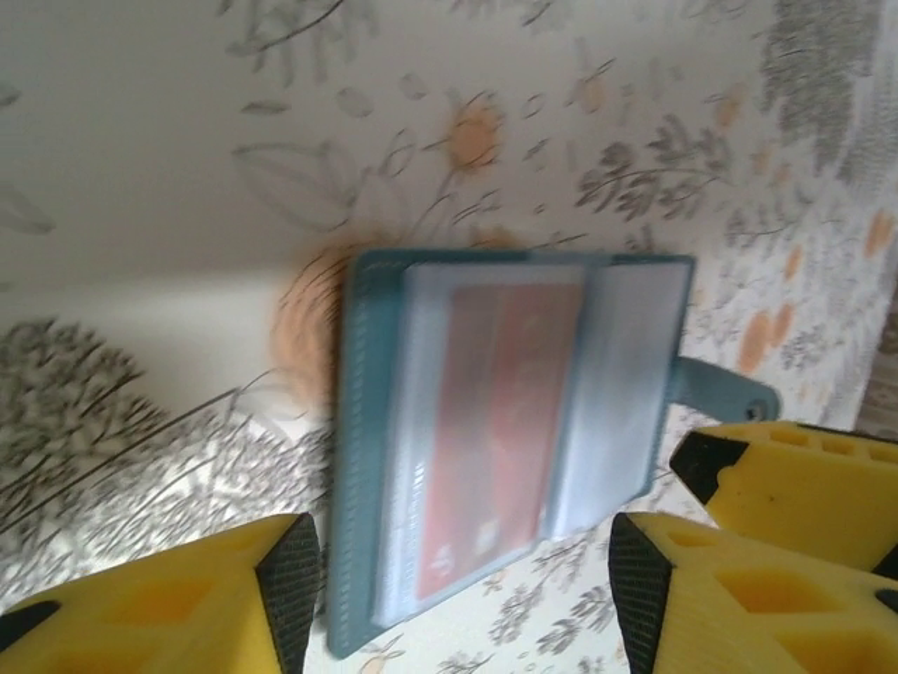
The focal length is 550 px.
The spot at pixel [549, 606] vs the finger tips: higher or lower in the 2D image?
In the 2D image, the spot at pixel [549, 606] appears lower than the finger tips.
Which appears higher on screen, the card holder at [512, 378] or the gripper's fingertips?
The card holder at [512, 378] is higher in the picture.
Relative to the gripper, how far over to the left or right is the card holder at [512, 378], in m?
The horizontal offset in the image from the tool tip to the card holder at [512, 378] is 0.014 meters right.
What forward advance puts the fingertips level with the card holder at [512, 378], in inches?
For the fingertips to be even with the card holder at [512, 378], the arm must advance 2.4 inches.
